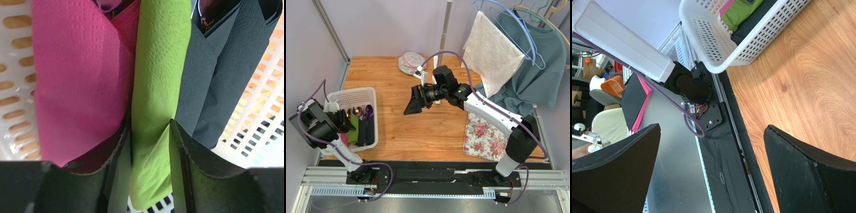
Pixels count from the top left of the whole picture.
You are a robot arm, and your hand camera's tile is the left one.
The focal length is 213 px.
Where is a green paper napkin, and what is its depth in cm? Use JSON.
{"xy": [159, 75], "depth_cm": 10.9}
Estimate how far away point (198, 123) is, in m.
0.208
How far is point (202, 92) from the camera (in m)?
0.167
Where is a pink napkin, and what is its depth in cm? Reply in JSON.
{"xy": [78, 75], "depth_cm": 9.8}
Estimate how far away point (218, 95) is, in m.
0.186
